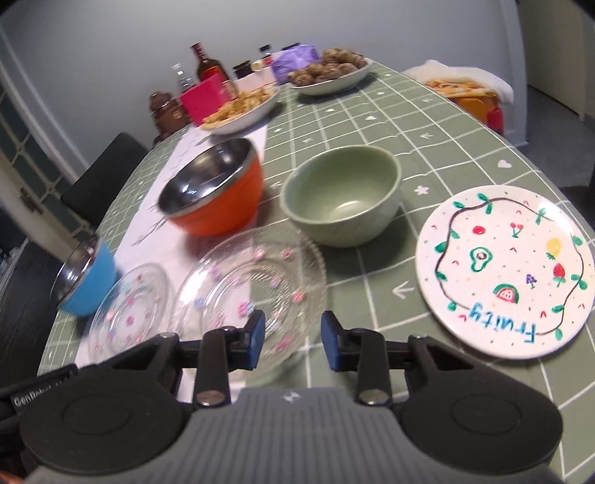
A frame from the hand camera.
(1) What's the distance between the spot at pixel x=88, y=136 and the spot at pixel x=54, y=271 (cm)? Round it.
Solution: about 79 centimeters
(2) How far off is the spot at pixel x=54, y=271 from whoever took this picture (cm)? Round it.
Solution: about 50 centimeters
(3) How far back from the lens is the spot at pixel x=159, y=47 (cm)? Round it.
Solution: about 73 centimeters
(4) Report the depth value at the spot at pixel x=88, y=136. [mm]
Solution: about 928 millimeters
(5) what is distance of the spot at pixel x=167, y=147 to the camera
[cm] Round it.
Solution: about 74 centimeters
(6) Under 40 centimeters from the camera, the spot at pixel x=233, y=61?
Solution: no
